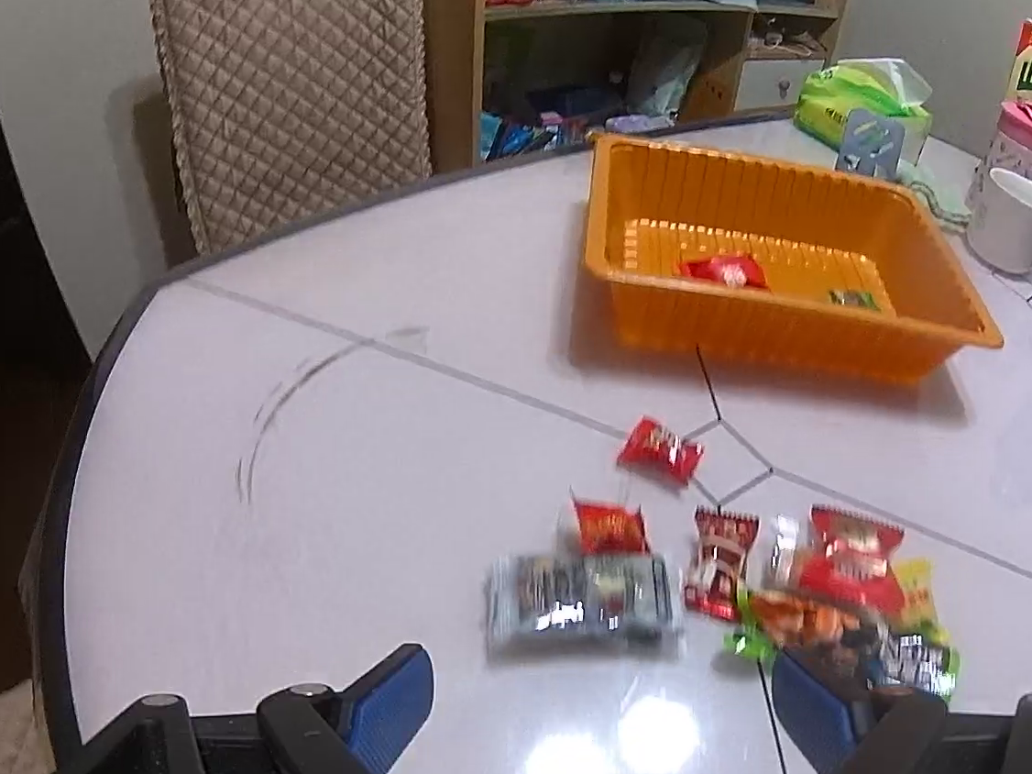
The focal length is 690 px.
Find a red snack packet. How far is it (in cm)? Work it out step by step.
Position in the image: (654, 445)
Edges: (627, 437), (695, 471)
Size in pixels = sqrt((695 - 627)^2 + (471 - 437)^2) = 76 px
True size ≈ 4.2 cm
Depth = focal length * true size / size in pixels = 690 * 4.2 / 76 = 38.1 cm
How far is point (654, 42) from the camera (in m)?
1.25
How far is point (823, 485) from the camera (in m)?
0.38
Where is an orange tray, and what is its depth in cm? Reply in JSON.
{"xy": [664, 204], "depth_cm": 52.6}
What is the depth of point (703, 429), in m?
0.40
